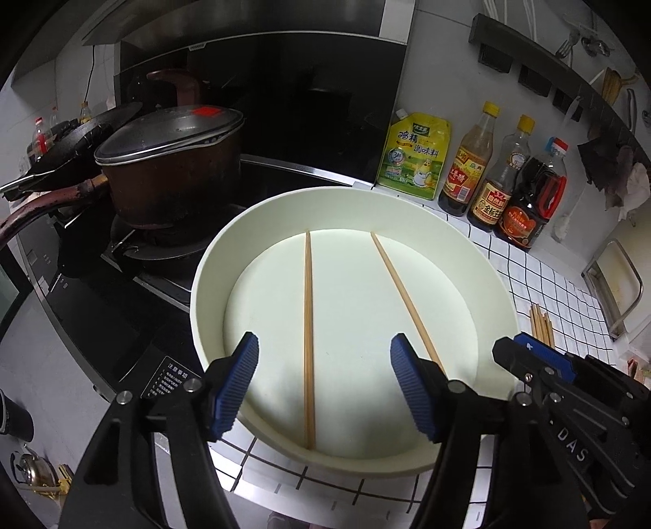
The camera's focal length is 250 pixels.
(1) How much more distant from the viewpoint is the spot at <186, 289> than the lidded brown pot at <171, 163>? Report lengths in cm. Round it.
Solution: around 7 cm
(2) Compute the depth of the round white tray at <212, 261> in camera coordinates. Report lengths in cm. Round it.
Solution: around 19 cm
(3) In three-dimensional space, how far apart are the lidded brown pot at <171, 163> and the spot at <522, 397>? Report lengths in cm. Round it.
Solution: around 29 cm
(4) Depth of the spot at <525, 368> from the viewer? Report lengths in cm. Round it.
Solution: around 10 cm
